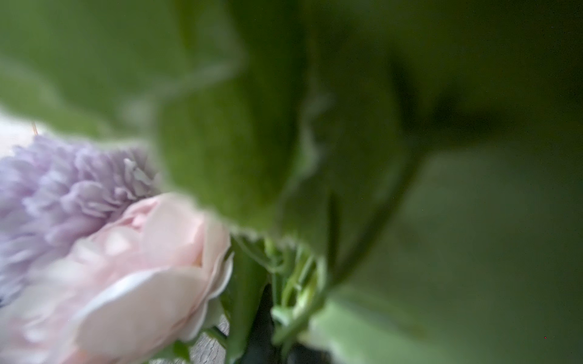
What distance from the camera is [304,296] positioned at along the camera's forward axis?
7.6 centimetres

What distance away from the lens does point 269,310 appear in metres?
0.088

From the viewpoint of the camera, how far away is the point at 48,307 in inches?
2.40

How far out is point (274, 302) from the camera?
0.084 metres

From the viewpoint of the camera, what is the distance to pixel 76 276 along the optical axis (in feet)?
0.211
